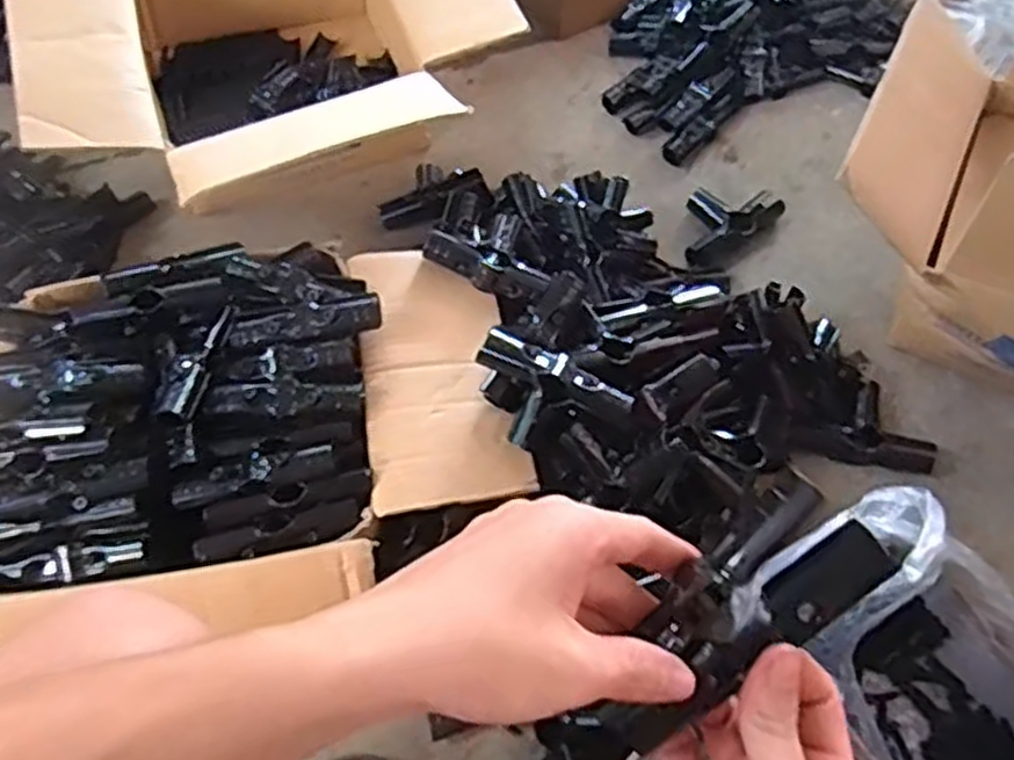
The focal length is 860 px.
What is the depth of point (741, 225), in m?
0.99
